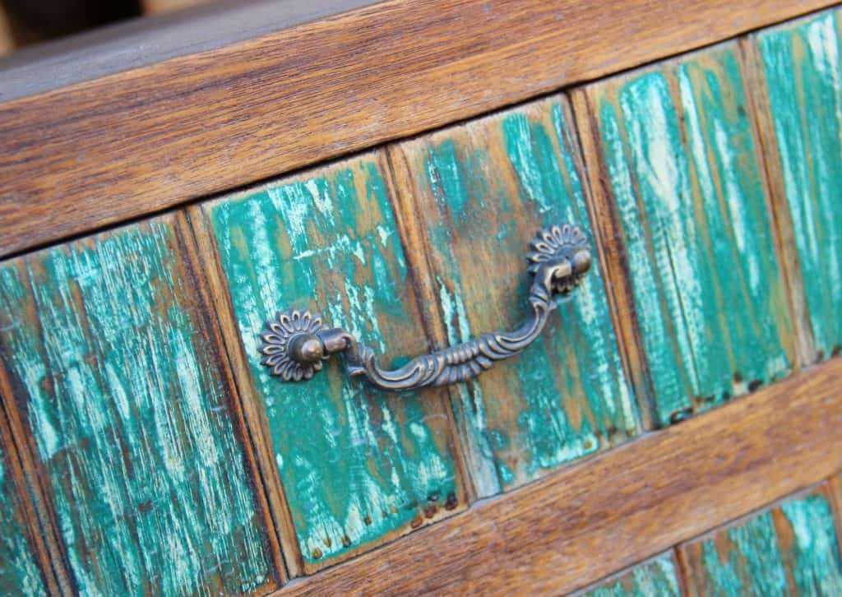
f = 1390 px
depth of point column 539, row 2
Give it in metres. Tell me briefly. 0.507 m or so.
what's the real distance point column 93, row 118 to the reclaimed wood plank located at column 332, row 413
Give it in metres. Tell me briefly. Straight line: 0.133 m.
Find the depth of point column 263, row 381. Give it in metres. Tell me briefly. Roughly 0.493 m from the viewpoint.
